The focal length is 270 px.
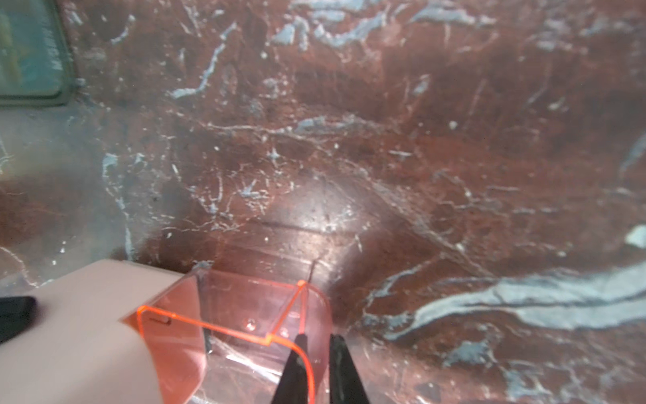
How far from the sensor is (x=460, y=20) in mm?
69

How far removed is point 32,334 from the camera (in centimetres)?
8.1

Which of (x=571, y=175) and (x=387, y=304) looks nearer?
(x=571, y=175)

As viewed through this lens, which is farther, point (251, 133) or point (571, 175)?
point (251, 133)

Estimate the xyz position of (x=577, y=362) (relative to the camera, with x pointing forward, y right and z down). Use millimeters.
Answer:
(84, 77, 45)

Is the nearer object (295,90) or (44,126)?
(295,90)

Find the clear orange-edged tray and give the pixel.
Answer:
(230, 333)

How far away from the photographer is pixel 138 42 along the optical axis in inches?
3.96

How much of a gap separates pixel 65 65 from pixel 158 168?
58 mm

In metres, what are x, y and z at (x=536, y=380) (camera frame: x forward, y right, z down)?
(0.090, 0.069, 0.054)

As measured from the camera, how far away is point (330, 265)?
0.334 feet

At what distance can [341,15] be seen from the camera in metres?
0.077

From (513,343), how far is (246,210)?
0.101 metres

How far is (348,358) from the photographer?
8.3 cm

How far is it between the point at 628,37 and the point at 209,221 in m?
0.135

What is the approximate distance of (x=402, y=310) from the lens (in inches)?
3.85

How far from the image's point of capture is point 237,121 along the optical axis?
97 mm

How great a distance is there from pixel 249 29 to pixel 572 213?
0.107 m
